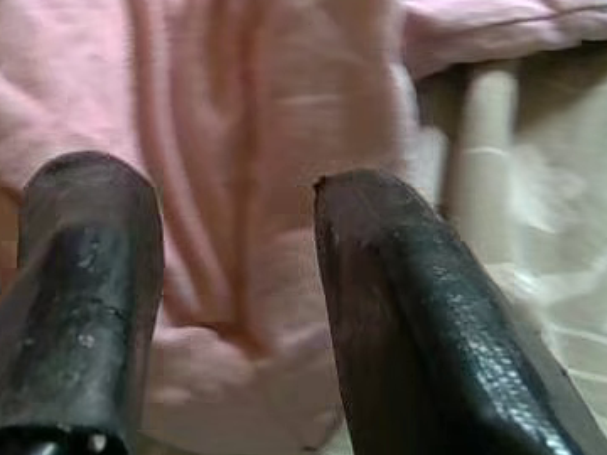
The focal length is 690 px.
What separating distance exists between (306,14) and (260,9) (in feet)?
0.05

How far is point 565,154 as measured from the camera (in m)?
0.32

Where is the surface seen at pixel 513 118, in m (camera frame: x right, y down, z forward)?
(0.094, -0.050, 0.316)

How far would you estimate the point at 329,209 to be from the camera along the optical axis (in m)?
0.11

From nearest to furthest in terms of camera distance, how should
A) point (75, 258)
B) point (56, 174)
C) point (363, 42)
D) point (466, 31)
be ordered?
1. point (75, 258)
2. point (56, 174)
3. point (363, 42)
4. point (466, 31)

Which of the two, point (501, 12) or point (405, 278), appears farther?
point (501, 12)

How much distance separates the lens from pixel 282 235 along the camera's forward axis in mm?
193

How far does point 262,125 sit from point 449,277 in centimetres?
12.9

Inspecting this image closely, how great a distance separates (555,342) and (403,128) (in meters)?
0.14

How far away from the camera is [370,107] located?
7.24 inches

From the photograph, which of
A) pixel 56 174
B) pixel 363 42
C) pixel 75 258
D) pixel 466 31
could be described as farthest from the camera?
pixel 466 31

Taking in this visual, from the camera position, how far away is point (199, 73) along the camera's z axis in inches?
7.78

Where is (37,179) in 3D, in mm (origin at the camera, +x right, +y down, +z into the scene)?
(-41, -7, 100)

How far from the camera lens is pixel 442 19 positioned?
0.943 ft

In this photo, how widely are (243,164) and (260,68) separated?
28mm

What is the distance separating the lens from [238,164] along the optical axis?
193mm

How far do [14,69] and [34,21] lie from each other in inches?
0.71

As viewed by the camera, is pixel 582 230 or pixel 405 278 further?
pixel 582 230

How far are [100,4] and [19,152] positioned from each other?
5.6 centimetres

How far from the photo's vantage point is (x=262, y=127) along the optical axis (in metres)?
0.19

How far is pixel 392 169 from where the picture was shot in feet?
0.63

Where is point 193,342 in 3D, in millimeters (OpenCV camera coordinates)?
(-32, 32, 192)

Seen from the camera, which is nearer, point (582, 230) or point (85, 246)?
point (85, 246)
